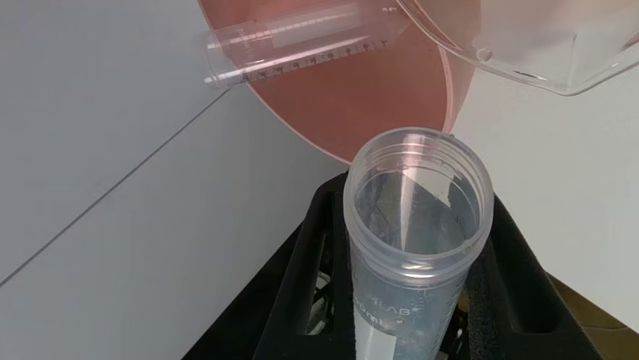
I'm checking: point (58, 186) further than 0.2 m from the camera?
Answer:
Yes
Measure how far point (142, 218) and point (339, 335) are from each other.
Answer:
~0.404 m
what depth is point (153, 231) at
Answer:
~0.474 m
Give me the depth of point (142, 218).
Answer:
~0.446 m
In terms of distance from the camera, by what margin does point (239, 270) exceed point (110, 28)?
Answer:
~0.408 m
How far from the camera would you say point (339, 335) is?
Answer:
~0.078 m
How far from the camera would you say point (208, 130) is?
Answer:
~0.457 m
